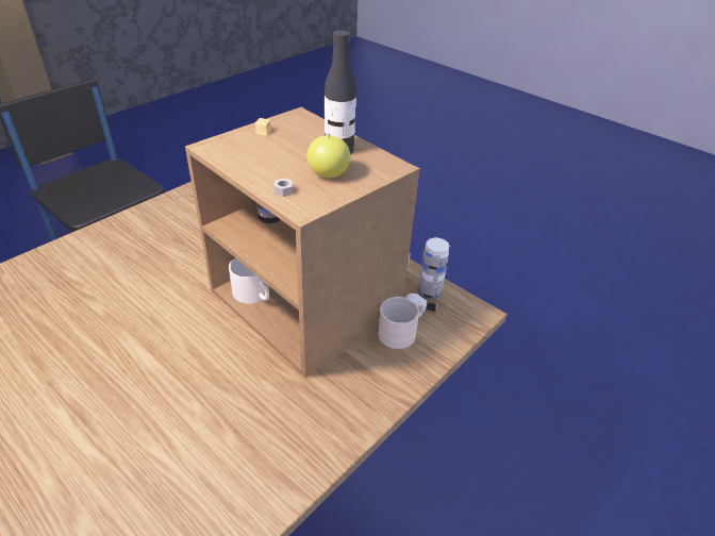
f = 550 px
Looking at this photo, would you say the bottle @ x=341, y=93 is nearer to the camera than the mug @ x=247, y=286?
yep

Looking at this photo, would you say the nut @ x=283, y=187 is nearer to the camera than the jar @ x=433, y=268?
yep

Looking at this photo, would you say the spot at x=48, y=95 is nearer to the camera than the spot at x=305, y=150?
nope

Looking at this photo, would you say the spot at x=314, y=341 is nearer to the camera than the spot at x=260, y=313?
yep

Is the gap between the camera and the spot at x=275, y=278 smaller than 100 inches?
yep

